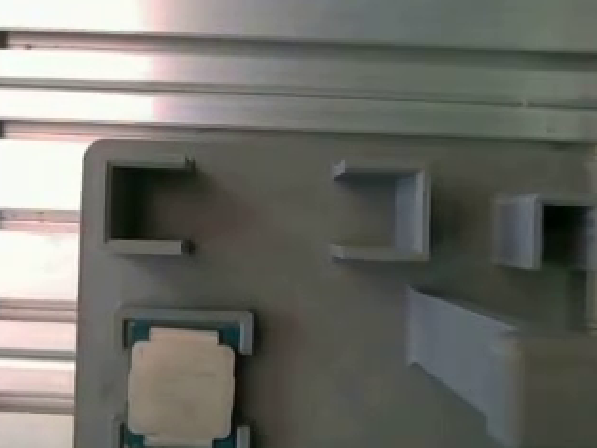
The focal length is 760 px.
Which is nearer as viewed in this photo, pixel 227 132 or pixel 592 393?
pixel 592 393

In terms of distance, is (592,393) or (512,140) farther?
(512,140)

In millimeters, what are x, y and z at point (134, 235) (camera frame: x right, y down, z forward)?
(-71, 5, 322)

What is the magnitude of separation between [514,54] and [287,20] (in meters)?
0.102

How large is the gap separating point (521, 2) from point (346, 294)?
0.151 meters

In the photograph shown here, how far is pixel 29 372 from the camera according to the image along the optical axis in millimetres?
326

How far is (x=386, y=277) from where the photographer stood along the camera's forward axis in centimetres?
33.0

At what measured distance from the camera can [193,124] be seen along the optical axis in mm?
331

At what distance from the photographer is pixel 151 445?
12.32 inches

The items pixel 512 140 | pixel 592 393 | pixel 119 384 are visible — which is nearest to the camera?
pixel 592 393

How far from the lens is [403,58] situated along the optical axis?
13.31 inches

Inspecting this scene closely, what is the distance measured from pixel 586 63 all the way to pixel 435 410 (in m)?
0.167

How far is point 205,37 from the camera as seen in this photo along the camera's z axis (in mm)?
331

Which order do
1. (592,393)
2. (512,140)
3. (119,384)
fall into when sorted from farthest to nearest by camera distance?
(512,140)
(119,384)
(592,393)

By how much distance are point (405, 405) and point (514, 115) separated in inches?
5.33

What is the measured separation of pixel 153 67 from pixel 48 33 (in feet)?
0.163

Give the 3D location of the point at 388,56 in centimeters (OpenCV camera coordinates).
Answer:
(3.9, -7.5, 33.8)

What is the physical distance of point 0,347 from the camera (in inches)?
12.82

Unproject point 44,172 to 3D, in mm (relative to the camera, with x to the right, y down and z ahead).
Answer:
(-112, -23, 326)

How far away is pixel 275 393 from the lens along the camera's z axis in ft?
1.071

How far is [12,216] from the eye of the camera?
1.076 feet

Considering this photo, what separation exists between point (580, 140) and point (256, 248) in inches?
5.96
